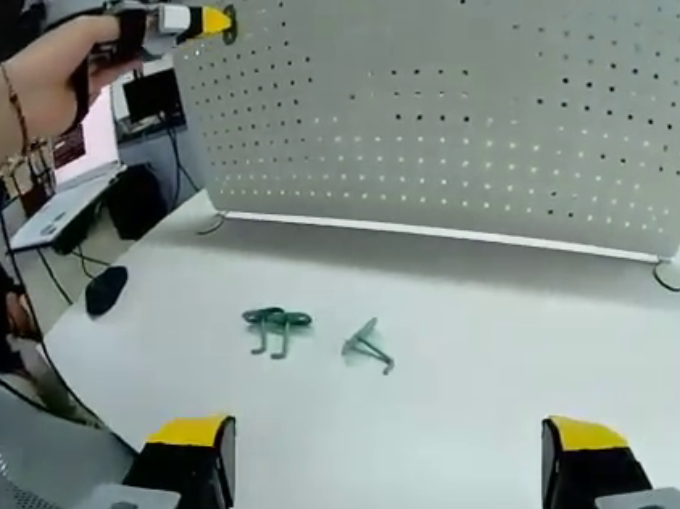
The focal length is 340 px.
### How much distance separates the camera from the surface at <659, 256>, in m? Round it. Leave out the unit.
0.29

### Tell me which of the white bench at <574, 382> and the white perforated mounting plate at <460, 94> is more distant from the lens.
white perforated mounting plate

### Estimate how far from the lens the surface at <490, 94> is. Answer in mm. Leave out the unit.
293

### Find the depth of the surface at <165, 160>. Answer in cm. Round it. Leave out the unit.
225

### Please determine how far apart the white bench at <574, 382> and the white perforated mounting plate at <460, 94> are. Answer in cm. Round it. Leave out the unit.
30

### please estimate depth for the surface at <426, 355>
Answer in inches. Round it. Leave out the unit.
11

